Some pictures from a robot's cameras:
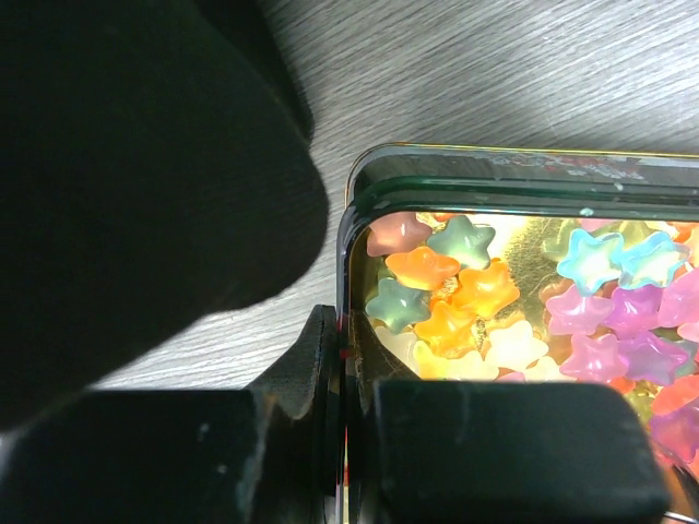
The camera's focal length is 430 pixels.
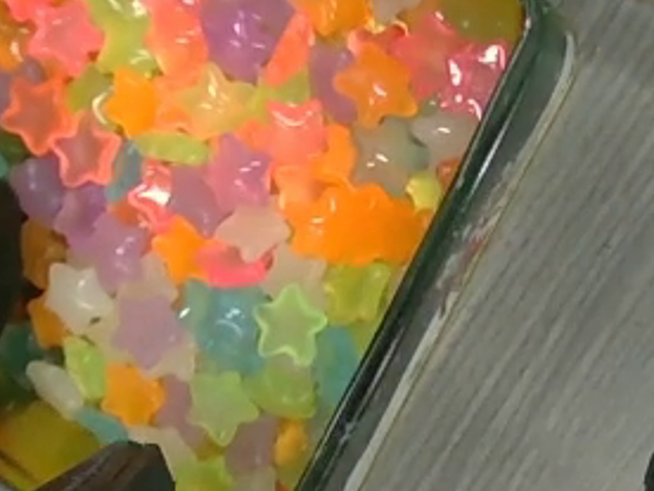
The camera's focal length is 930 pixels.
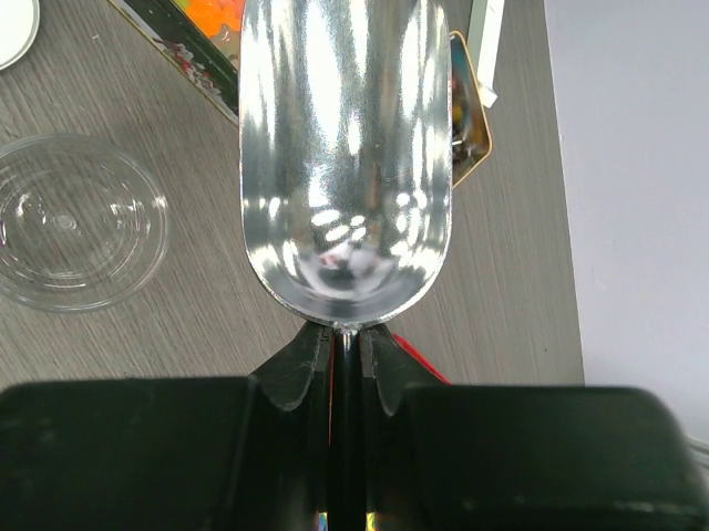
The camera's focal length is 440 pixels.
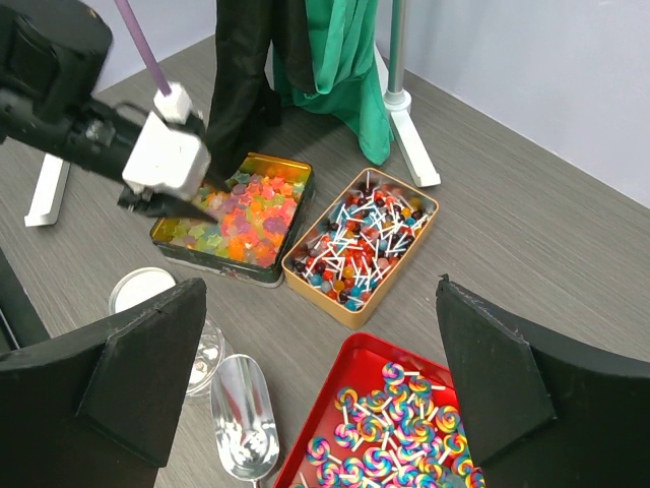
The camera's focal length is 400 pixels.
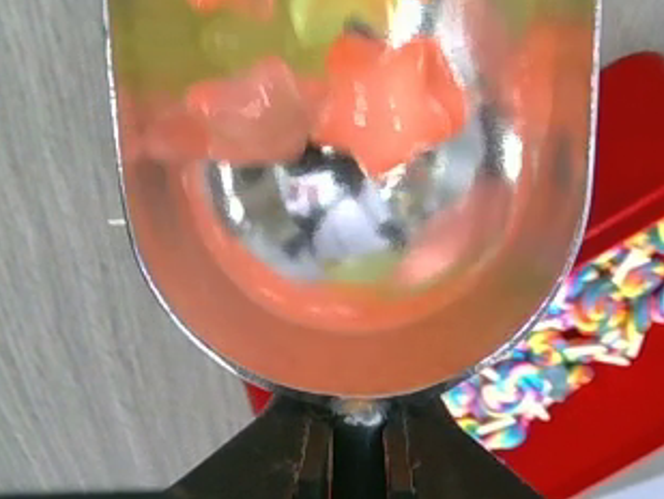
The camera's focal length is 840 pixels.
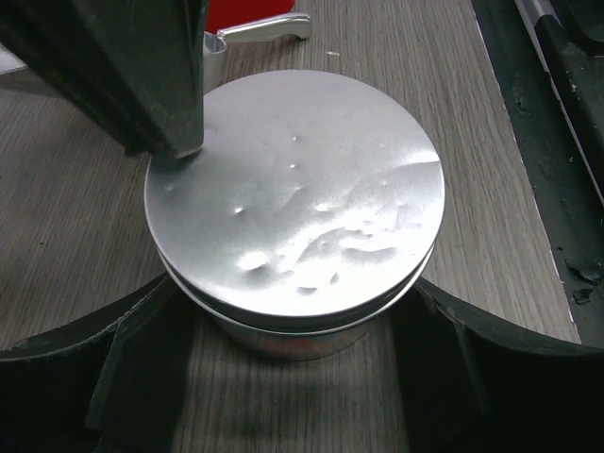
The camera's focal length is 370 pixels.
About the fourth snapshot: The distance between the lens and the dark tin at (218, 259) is 48 cm.
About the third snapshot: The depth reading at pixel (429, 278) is 12 cm.
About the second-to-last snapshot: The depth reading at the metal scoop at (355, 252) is 10 cm.
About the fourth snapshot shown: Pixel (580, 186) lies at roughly 57 cm from the camera.
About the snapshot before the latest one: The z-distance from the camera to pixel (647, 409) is 39 cm.
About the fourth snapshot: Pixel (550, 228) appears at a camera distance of 54 cm.
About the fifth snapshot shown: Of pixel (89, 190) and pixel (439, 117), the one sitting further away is pixel (89, 190).
